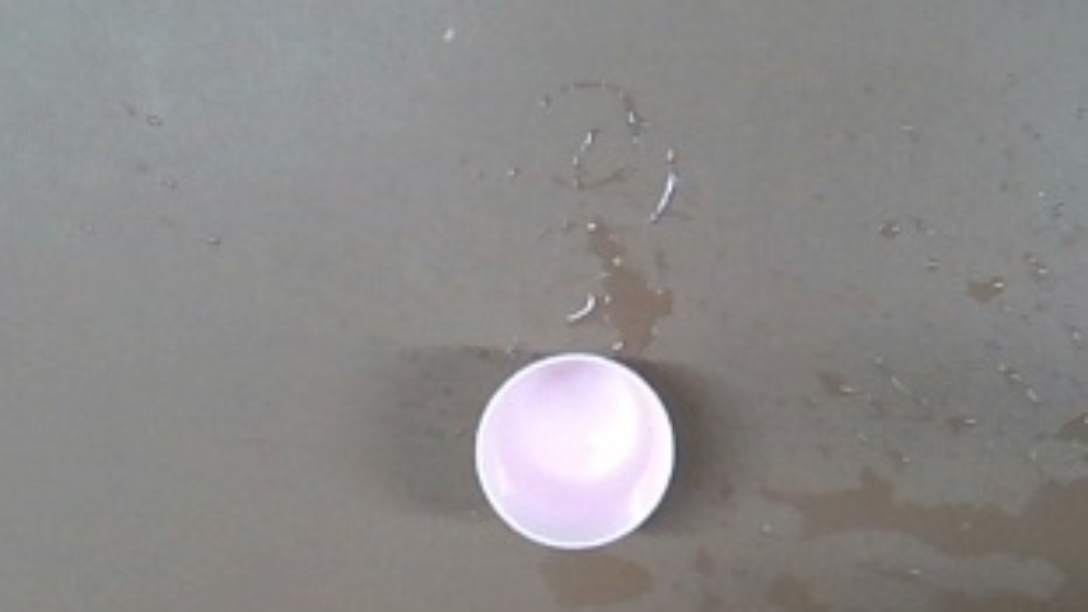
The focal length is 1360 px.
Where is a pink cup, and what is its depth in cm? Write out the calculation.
Location: (578, 435)
Edge pixels: (477, 451), (673, 451)
Apparent size = 673 − 477 = 196 px
Actual size ≈ 8.3 cm
Distance from the camera = focal length × actual size ÷ apparent size = 1360 × 8.3 ÷ 196 = 57.6 cm
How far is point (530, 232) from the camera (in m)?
0.59
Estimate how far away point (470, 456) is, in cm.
61.5
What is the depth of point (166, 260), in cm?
60.5
